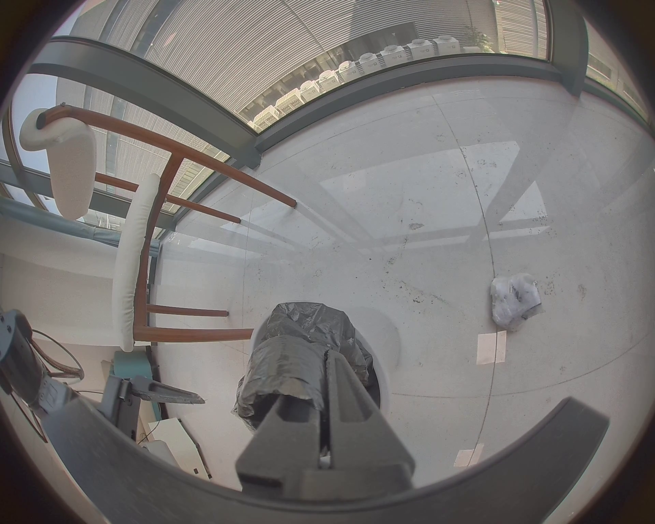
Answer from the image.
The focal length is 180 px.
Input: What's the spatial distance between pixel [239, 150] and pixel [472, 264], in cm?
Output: Approx. 95.6 centimeters
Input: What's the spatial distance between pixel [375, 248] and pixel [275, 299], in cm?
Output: Approx. 36.8 centimeters
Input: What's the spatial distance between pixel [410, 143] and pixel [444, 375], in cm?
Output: Approx. 59.2 centimeters
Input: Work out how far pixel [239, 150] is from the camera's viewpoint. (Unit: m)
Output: Approx. 0.681 meters
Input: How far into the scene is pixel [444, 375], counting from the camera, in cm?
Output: Approx. 29.8 centimeters
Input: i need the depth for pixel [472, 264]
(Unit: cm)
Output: Approx. 30.7 centimeters
